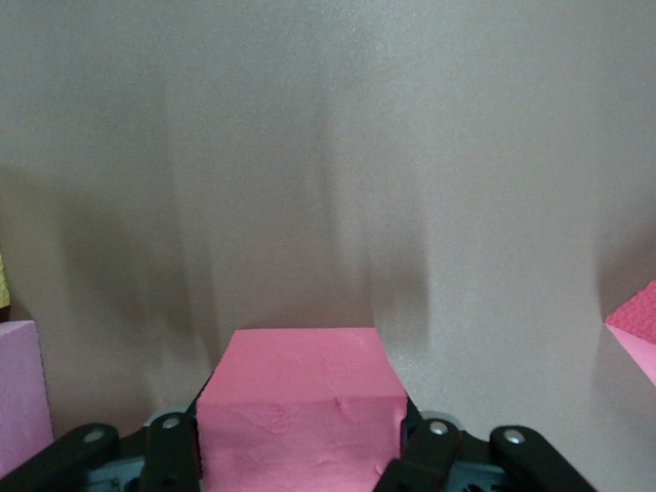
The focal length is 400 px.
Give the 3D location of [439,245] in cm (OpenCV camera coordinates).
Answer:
(4.5, -0.2, 16.5)

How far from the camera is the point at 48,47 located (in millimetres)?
151

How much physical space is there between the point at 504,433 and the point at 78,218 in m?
0.169

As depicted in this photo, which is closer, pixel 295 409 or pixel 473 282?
pixel 295 409

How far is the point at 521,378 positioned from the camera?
17.4cm

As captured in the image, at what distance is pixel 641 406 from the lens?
17.7 cm

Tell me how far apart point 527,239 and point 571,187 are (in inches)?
1.10

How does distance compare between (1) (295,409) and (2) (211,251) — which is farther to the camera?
(2) (211,251)

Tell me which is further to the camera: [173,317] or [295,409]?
[173,317]

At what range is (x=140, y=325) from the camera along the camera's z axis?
0.543 feet

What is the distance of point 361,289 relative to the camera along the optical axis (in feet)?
0.546

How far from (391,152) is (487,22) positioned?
0.206 ft

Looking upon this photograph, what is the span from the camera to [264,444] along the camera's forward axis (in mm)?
109

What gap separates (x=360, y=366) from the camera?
0.128m

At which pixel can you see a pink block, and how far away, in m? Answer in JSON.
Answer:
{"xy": [299, 405], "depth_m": 0.109}

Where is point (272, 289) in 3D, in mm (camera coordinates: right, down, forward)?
(-25, 16, 165)

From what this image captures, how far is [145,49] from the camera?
0.152m

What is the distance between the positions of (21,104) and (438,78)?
0.535 feet
